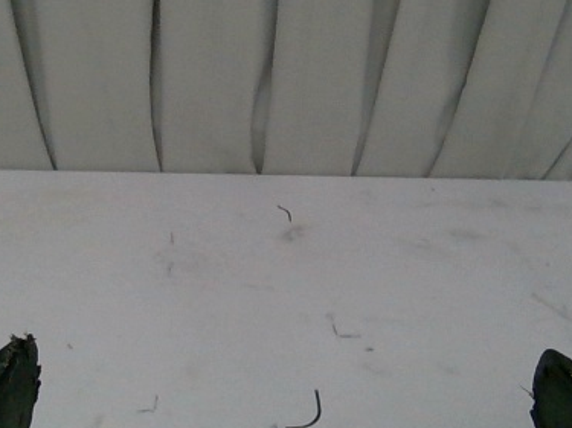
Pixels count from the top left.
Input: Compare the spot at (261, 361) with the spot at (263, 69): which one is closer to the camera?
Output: The spot at (261, 361)
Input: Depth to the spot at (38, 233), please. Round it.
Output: 22 inches
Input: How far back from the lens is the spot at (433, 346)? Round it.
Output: 19 inches
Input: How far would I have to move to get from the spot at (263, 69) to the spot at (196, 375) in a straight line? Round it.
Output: 13 inches
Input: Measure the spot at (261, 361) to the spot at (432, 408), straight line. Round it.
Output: 5 inches
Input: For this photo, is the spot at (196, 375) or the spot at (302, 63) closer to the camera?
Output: The spot at (196, 375)
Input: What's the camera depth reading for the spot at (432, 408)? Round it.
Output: 17 inches
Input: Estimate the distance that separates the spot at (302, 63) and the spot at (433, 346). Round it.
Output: 12 inches
